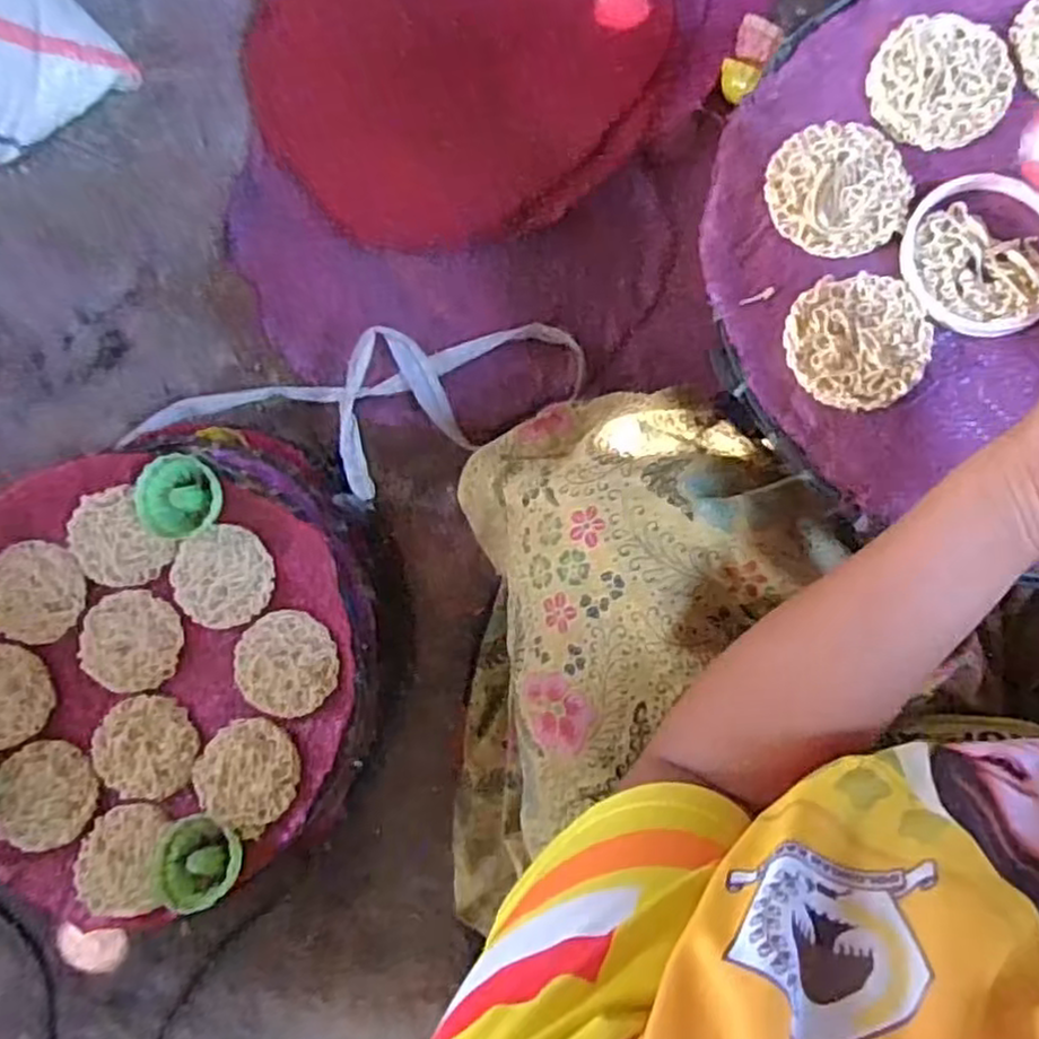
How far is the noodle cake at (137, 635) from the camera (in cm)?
61.2
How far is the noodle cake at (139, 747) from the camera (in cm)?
60.1
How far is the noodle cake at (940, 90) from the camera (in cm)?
45.5
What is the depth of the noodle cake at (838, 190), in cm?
45.1
